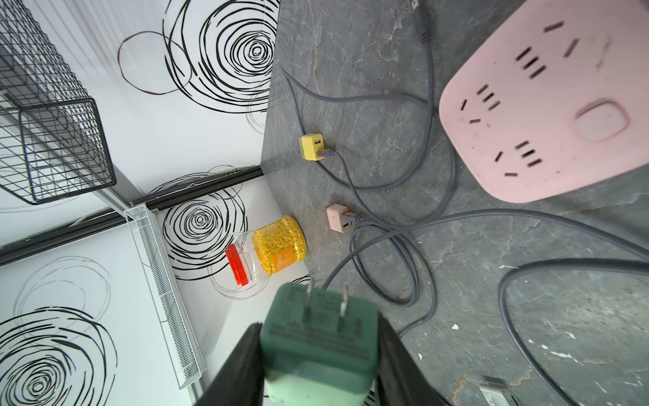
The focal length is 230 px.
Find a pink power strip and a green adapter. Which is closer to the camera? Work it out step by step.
Pink power strip: pixel (544, 105), depth ≈ 12.9 cm
Green adapter: pixel (318, 336), depth ≈ 7.9 cm
Depths: 7.9 < 12.9
Answer: green adapter
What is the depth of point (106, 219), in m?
0.664
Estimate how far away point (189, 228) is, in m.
0.740
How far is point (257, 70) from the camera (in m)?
0.519
